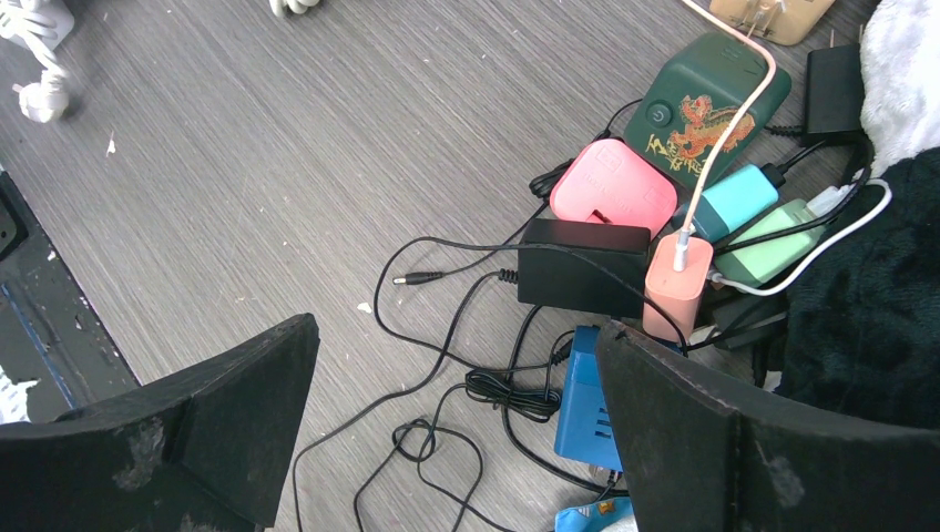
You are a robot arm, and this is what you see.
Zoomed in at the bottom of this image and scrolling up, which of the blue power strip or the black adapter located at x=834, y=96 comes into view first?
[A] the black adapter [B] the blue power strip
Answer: B
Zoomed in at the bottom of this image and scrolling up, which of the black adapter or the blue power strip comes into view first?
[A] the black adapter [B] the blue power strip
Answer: B
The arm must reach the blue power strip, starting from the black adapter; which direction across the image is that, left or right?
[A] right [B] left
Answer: B
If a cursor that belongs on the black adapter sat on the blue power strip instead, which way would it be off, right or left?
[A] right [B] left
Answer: B
